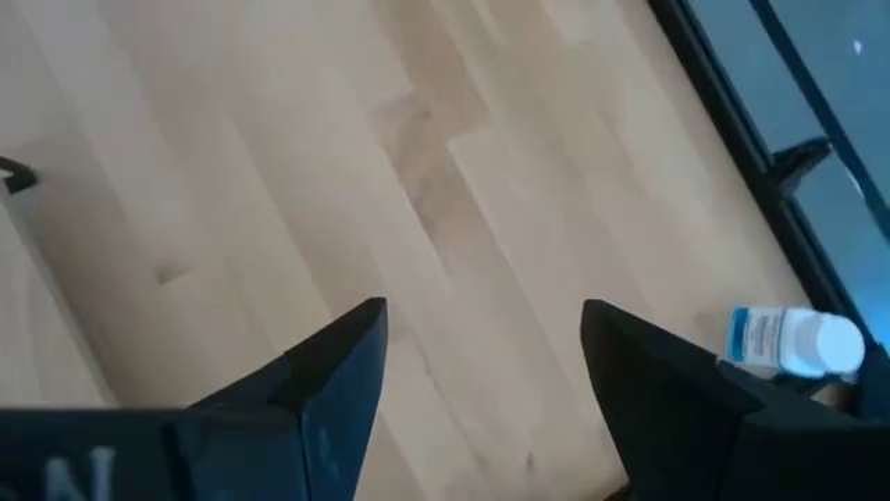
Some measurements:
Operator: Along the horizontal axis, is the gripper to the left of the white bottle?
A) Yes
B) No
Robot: A)
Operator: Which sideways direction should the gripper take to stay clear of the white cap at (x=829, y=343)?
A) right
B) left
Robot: B)
